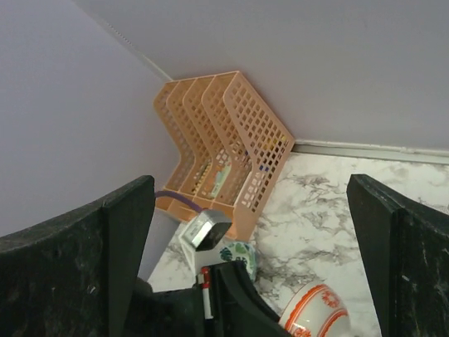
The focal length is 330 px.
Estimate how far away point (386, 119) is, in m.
0.674
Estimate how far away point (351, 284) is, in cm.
60.1
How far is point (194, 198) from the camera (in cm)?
86.8
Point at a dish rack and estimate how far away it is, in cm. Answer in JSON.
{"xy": [234, 144], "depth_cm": 85.1}
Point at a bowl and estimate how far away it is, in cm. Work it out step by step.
Pixel: (315, 312)
Edge pixels: (285, 309), (345, 309)
Size in pixels = 345 - 285 = 60 px
Physical size ≈ 6.5 cm
Distance = focal length * physical size / size in pixels = 330 * 6.5 / 60 = 35.8 cm
